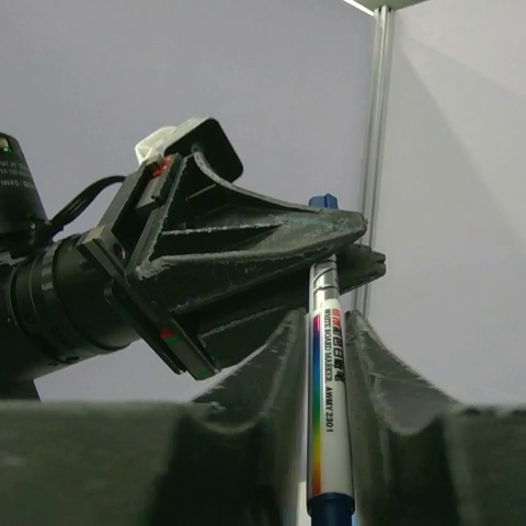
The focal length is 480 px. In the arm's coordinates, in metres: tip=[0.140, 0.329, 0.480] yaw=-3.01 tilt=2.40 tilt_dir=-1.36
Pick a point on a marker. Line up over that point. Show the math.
Marker: pixel (331, 503)
Going straight down, the gripper lands at: (325, 317)
Gap right in the picture ≈ 0.004 m
Gap up in the picture ≈ -0.057 m
Picture right, in the arm's axes = (cos(yaw), sin(yaw)) = (cos(-3.01), sin(-3.01)) = (-0.991, -0.131)
Picture up, in the arm's axes = (-sin(yaw), cos(yaw)) = (0.131, -0.991)
Move = gap right × picture right + gap up × picture up = 0.004 × (-0.991, -0.131) + (-0.057) × (0.131, -0.991) = (-0.011, 0.056) m
New position = tip + move = (0.140, 0.329) + (-0.011, 0.056) = (0.129, 0.385) m
Length of the move = √((-0.011)² + 0.056²) = 0.057 m
Lined up before moving (within 0.02 m)? 0.057 ≥ 0.02, so no
